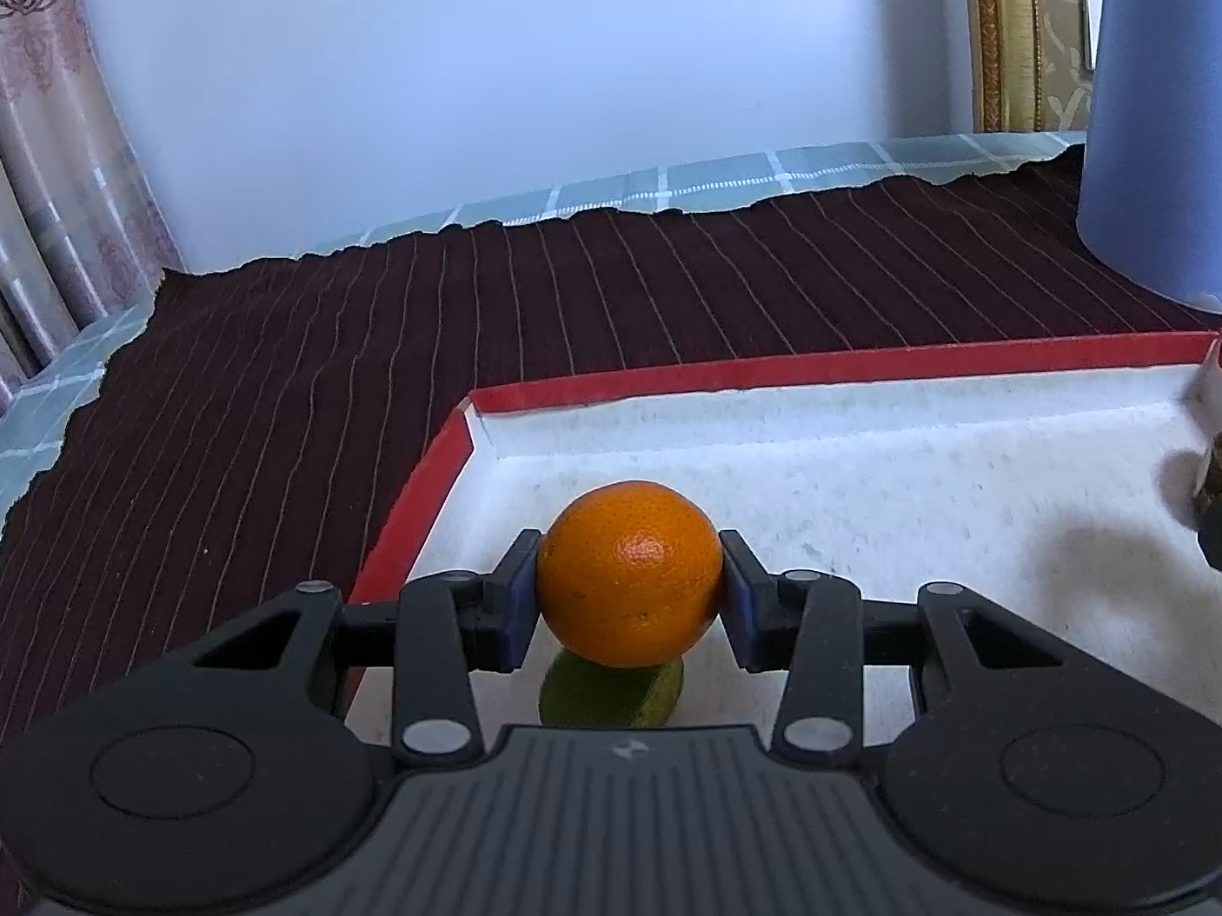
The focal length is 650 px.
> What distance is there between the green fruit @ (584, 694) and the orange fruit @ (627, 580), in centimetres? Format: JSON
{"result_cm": 4.8}
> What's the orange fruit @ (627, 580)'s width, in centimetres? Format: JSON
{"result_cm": 3.8}
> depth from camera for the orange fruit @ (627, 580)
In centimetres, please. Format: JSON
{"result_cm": 12.1}
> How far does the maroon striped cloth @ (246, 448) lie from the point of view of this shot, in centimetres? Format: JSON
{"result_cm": 31.6}
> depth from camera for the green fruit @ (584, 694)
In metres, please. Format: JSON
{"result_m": 0.148}
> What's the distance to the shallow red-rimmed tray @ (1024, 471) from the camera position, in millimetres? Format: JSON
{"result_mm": 203}
